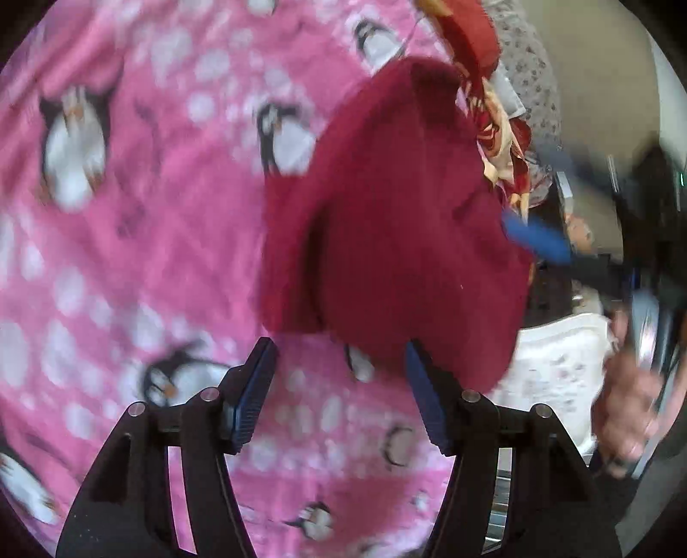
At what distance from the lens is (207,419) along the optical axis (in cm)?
5.8

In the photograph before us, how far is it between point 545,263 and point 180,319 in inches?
57.16

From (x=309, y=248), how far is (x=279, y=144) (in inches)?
1.88

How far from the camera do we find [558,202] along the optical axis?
1.01 meters

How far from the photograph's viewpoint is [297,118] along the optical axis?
0.10 meters

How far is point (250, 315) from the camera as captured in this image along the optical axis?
0.10 metres

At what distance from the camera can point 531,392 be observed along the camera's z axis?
0.61m

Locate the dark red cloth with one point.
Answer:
(399, 222)

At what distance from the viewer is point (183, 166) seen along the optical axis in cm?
7.1

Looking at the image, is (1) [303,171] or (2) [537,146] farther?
(2) [537,146]

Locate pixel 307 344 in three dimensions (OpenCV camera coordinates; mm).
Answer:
(-15, 29, 117)

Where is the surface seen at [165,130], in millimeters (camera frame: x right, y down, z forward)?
(-58, -50, 63)

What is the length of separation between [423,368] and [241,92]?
129mm

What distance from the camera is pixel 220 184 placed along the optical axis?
0.271 ft

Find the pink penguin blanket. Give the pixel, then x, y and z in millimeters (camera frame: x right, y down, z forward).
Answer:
[141, 222], at (-60, -18, 63)

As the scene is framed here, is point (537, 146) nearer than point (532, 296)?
Yes

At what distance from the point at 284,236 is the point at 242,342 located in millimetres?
43

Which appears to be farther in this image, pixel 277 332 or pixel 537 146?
pixel 537 146

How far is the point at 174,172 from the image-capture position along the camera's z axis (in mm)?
69
